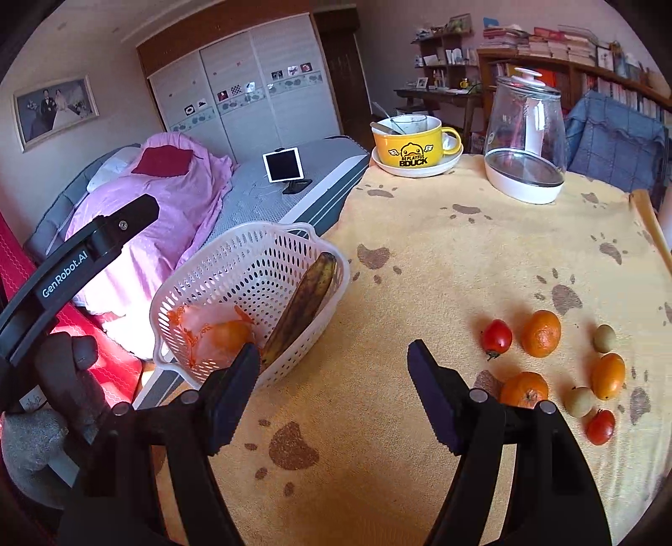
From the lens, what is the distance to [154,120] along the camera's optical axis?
7.955 feet

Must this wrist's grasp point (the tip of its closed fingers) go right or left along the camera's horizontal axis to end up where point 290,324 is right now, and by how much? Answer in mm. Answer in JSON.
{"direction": "left", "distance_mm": 38}

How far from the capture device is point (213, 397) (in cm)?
7.2

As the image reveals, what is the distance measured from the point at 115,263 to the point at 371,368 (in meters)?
1.115

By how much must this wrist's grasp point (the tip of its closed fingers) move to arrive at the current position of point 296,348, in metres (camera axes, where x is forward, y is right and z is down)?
(0.033, -0.025, 0.010)

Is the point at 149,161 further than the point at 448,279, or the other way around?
the point at 149,161

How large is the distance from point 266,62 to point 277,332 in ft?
12.117

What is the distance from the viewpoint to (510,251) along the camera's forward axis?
253mm

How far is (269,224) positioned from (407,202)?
8.37 inches

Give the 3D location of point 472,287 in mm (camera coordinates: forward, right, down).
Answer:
(241, 144, 11)

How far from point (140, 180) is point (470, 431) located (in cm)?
166.3

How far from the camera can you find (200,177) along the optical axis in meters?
1.499

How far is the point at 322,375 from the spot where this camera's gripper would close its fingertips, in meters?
0.099

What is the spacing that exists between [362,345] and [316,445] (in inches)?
3.92

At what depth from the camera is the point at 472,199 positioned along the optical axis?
1.119 feet

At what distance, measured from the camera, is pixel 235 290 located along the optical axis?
28.9 cm

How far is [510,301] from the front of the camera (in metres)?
0.216

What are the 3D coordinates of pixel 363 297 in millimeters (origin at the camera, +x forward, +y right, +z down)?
(267, 31, 22)

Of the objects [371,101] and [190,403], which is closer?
[190,403]

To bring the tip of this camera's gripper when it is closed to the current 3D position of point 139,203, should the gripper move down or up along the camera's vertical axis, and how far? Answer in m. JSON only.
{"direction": "up", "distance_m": 0.080}

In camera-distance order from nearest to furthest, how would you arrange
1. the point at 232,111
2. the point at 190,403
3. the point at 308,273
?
1. the point at 190,403
2. the point at 308,273
3. the point at 232,111

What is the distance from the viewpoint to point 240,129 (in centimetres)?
297.4

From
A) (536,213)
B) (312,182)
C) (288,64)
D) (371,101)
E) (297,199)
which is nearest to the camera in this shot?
(536,213)

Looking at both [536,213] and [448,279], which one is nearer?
[448,279]

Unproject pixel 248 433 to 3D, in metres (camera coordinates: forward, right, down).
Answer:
(0.184, -0.073, 0.134)

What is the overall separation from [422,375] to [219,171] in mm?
2204

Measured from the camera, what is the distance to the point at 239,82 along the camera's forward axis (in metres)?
2.539
